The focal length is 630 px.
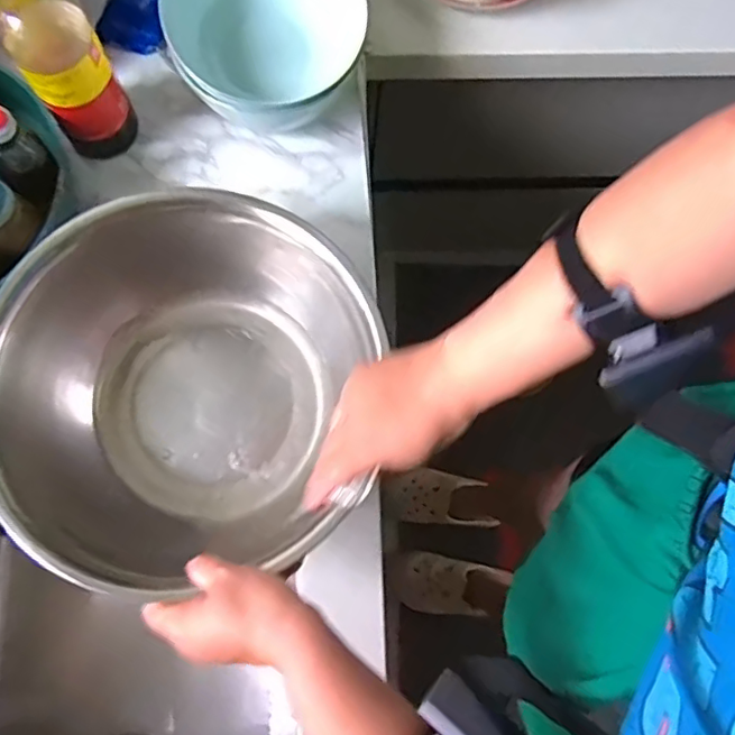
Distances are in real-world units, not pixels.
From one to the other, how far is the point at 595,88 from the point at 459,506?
807mm

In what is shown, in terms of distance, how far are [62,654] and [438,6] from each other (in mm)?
862

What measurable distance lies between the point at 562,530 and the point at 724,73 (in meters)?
0.62

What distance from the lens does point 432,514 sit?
1.30 meters

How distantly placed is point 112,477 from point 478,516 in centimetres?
86.2

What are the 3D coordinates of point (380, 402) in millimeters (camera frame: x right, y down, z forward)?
(9, 26, 464)

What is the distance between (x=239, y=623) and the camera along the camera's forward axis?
1.352 ft

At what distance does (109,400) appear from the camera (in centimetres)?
60.7

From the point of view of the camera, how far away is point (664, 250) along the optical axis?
0.35 m

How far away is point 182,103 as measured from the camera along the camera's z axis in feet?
2.32

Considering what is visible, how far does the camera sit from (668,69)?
770 mm

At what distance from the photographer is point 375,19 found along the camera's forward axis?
736 mm

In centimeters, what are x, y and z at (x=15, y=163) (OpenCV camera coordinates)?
(-31.2, -18.0, 54.6)

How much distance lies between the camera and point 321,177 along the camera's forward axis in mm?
677

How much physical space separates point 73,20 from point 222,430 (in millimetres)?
392

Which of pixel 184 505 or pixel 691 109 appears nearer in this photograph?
pixel 184 505

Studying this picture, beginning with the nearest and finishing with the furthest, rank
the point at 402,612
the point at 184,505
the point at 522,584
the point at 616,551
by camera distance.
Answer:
the point at 616,551 → the point at 522,584 → the point at 184,505 → the point at 402,612

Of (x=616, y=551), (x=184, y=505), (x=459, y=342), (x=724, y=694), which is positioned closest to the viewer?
(x=724, y=694)

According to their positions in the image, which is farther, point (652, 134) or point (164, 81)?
point (652, 134)

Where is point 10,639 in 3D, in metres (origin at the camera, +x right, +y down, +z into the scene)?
(-0.405, 0.308, 0.697)

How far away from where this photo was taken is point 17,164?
0.55 m

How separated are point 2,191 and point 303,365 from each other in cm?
30.4

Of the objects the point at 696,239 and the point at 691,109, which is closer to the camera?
the point at 696,239
